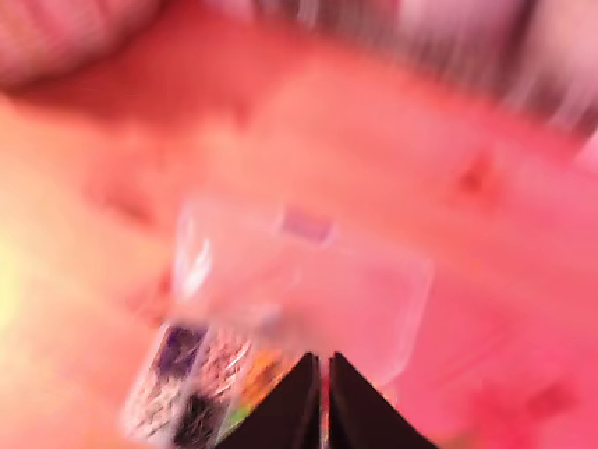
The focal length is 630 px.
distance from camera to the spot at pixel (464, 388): 32.2 cm
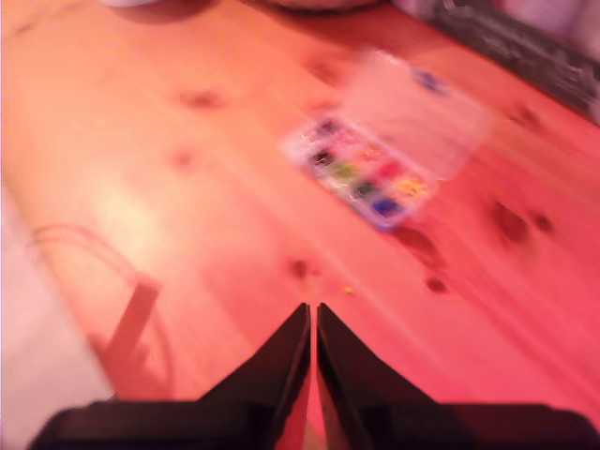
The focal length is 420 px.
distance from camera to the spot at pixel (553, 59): 40.7 cm
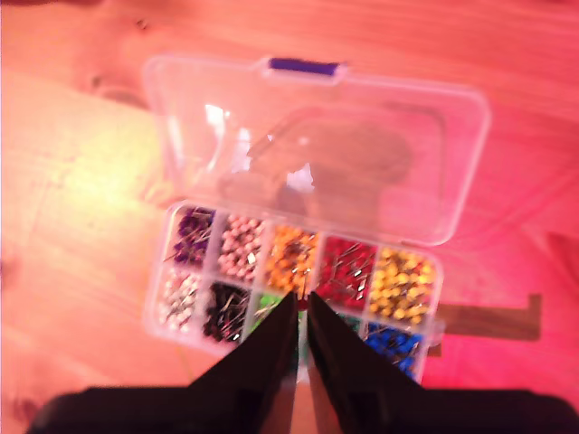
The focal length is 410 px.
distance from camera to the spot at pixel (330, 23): 19.7 cm
